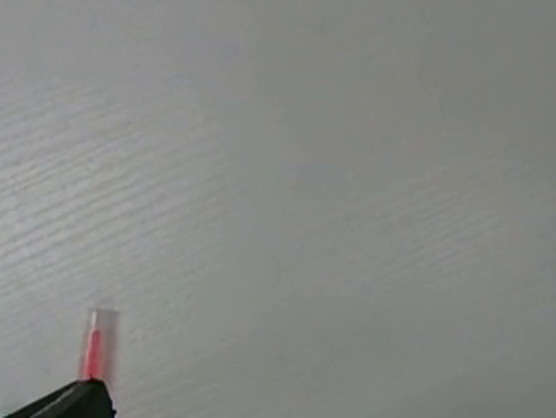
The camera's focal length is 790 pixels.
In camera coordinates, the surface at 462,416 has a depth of 11.5 in.
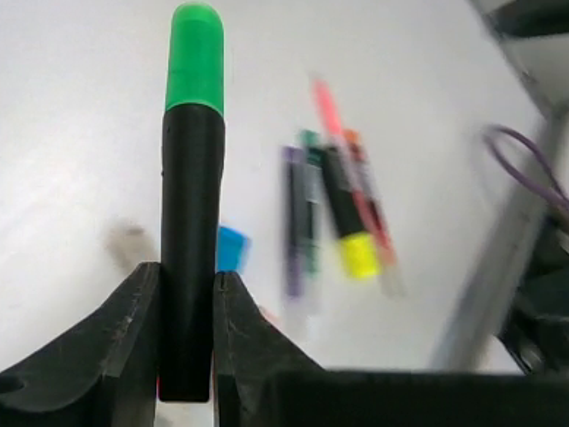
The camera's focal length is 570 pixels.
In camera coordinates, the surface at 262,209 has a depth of 15.9 in.
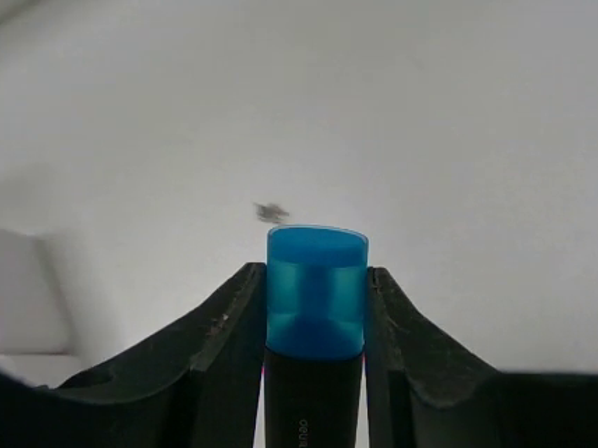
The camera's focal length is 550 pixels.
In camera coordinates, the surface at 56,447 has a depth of 1.6 in.
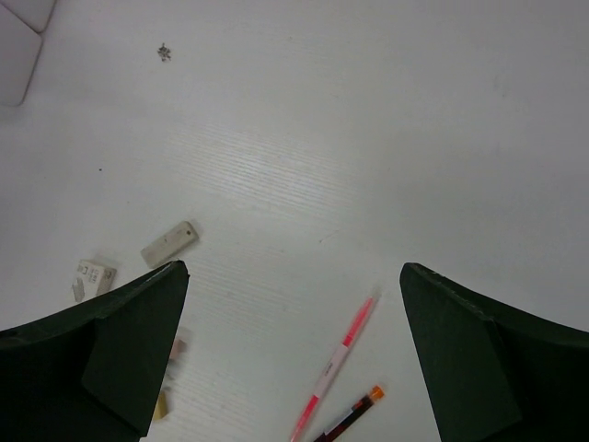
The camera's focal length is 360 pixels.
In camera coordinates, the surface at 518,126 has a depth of 12.5 in.
